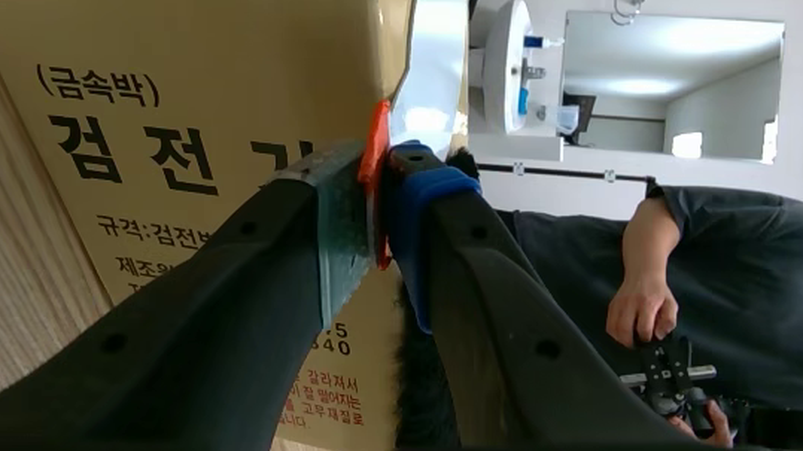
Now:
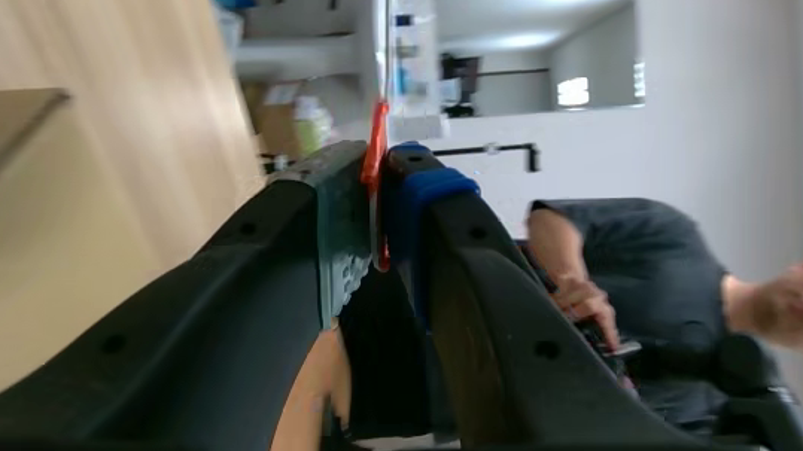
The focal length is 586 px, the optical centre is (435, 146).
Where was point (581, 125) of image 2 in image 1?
[700, 173]
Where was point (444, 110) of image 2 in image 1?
[561, 135]
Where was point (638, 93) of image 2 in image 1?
[766, 153]
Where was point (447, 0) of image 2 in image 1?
[576, 32]
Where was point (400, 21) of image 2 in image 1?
[528, 42]
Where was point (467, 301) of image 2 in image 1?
on the gripper
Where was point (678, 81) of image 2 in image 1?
out of view
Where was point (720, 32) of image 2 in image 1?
out of view
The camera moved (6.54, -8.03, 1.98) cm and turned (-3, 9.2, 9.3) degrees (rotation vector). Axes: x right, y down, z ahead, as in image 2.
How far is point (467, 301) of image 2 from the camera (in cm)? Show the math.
In image 1: it moves with the camera, so can't triangulate
Depth ≈ 7.7 cm
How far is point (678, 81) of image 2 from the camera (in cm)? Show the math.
In image 1: out of view, so can't triangulate
Depth ≈ 273.6 cm
